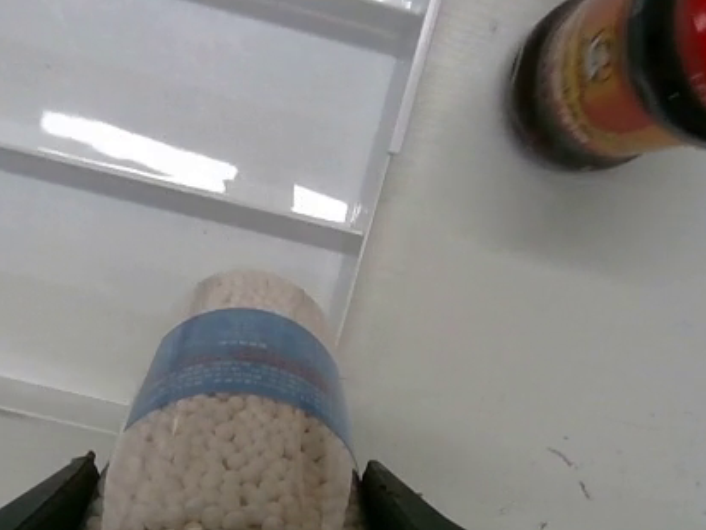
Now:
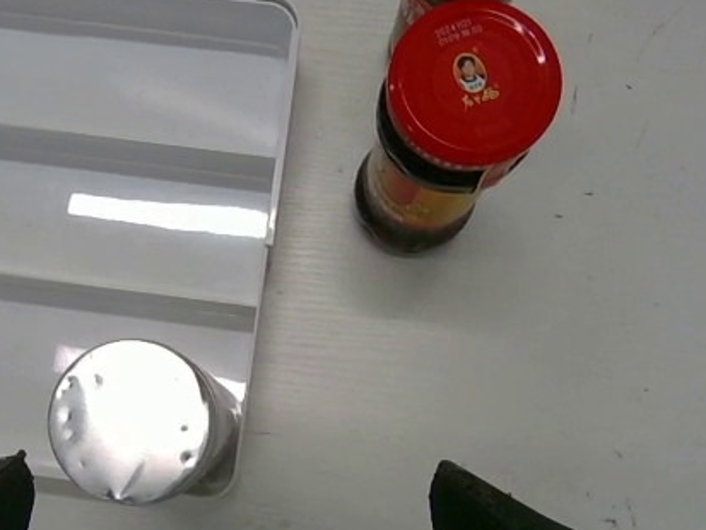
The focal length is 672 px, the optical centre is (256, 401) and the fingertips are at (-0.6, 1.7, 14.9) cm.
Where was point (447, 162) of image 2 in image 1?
out of view
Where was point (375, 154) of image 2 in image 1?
[581, 46]
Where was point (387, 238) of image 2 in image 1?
[544, 151]
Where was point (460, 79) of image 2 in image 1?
out of view
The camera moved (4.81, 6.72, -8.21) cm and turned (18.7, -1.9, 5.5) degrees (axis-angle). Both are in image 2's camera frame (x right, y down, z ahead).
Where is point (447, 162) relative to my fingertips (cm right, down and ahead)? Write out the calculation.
Same point in image 1: out of view, so can't triangulate
Depth by eye ≈ 25.3 cm
Right of the camera = (x - centre x) × depth / focal length = (447 - 256) × 25.3 / 672 = 7.2 cm
Down from the camera = (y - centre y) × depth / focal length = (162 - 401) × 25.3 / 672 = -9.0 cm
Offset = (right, down, depth) - fingertips = (7.2, -9.0, 25.3) - (-0.6, 1.7, 14.9) = (7.8, -10.7, 10.4) cm
Between the fingers? no
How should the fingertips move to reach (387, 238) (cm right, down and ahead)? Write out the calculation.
Same point in image 1: (544, 151)
Lens distortion: small
Corrected for the turn = (544, 151) rotated by (-18.7, 1.9, -5.5) degrees = (536, 353)
Parallax in x = 536 - 387 = 149 px
Pixels from centre = 536 - 256 = 280 px
Depth = (focal length × move right - pixels from centre × move ahead) / parallax = (672 × 4.81 - 280 × (-8.21)) / 149 = (3232.32 - (-2298.8)) / 149 = 5531.12 / 149 = 37.1 cm
Right of the camera = (x - centre x) × depth / focal length = (387 - 256) × 37.1 / 672 = 7.2 cm
Down from the camera = (y - centre y) × depth / focal length = (238 - 401) × 37.1 / 672 = -9.0 cm
Offset = (right, down, depth) - fingertips = (7.2, -9.0, 37.1) - (-0.6, 1.7, 14.9) = (7.8, -10.7, 22.2) cm
Between the fingers? no
